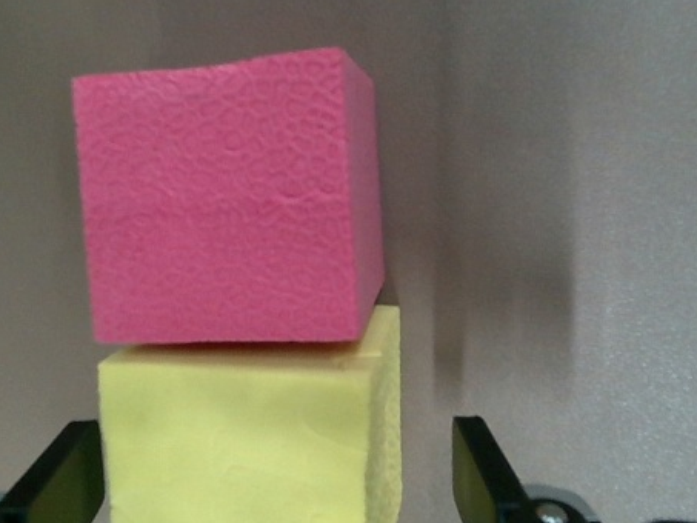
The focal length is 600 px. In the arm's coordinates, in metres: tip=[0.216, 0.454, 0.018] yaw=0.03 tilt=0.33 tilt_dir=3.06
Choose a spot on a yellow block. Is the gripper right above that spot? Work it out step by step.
Yellow block: pixel (245, 460)
Where the gripper would land: (278, 425)
Offset right in the picture ~ 0.008 m, after correcting for the viewing angle (in raw pixels, the point is left of the landing spot)
Offset up in the picture ~ 0.011 m, after correcting for the viewing angle (in raw pixels, the point is below the landing spot)
Picture right, in the arm's axes = (cos(yaw), sin(yaw)) = (cos(0.03), sin(0.03)) = (1.000, 0.030)
Picture up, in the arm's axes = (-sin(yaw), cos(yaw)) = (-0.030, 1.000)
Move = offset right * picture right + offset up * picture up = 0.008 * (1.000, 0.030) + 0.011 * (-0.030, 1.000) = (0.008, 0.011) m
Target = tip + move = (0.216, 0.454) + (0.008, 0.011) = (0.224, 0.465) m
Distance to move = sqrt(0.008**2 + 0.011**2) = 0.014 m
Lined up (within 0.02 m)? 0.014 < 0.02, so yes
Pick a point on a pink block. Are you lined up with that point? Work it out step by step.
Pink block: pixel (226, 197)
Where the gripper would land: (278, 425)
Offset right in the picture ~ 0.004 m
Offset up in the picture ~ 0.065 m
Picture right, in the arm's axes = (cos(yaw), sin(yaw)) = (cos(0.03), sin(0.03)) = (1.000, 0.030)
Picture up, in the arm's axes = (-sin(yaw), cos(yaw)) = (-0.030, 1.000)
Move = offset right * picture right + offset up * picture up = 0.004 * (1.000, 0.030) + 0.065 * (-0.030, 1.000) = (0.002, 0.065) m
Target = tip + move = (0.216, 0.454) + (0.002, 0.065) = (0.218, 0.519) m
Distance to move = sqrt(0.002**2 + 0.065**2) = 0.065 m
Lined up (within 0.02 m)? 0.065 >= 0.02, so no
